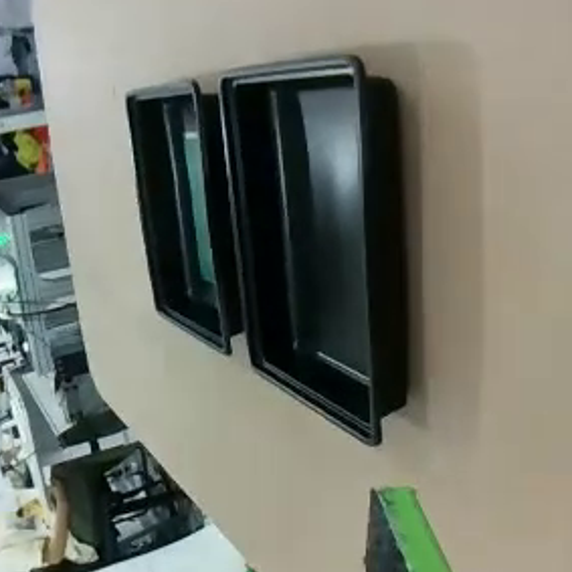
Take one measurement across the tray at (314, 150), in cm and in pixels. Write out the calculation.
True size ≈ 19.3 cm
Opposite edges: (305, 61), (342, 427)
Size in pixels = √((342 - 305)² + (427 - 61)²) = 368 px
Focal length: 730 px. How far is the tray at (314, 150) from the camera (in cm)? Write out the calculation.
Depth = focal length · true size / size in pixels = 730 · 19.3 / 368 = 38.3 cm
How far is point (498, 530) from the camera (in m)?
0.33
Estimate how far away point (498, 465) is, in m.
0.32
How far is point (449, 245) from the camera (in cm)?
31.6
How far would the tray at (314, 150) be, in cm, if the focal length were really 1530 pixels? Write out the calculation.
Depth = focal length · true size / size in pixels = 1530 · 19.3 / 368 = 80.2 cm
